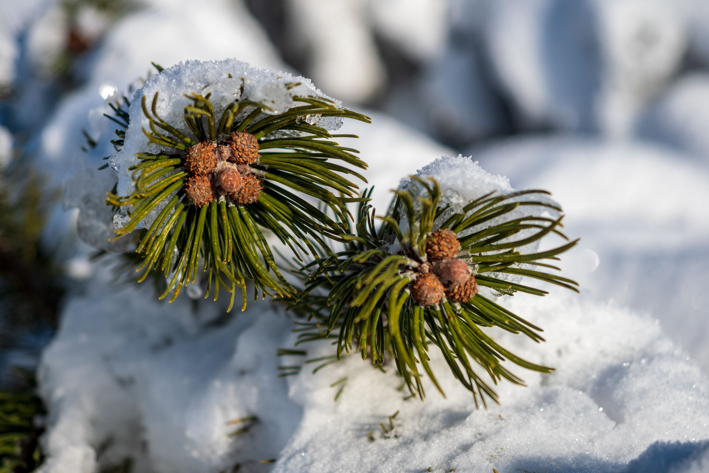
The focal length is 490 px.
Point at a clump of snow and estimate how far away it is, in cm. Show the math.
Location: (221, 93)
Opposite edges: (108, 161), (304, 78)
Size in the image = √((304 − 108)² + (161 − 78)²) = 213 px
Physical size ≈ 5.5 cm
Depth = focal length × physical size / size in the image = 490 × 5.5 / 213 = 12.7 cm
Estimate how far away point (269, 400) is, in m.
0.183
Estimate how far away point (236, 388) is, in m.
0.184
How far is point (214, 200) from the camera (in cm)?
13.3
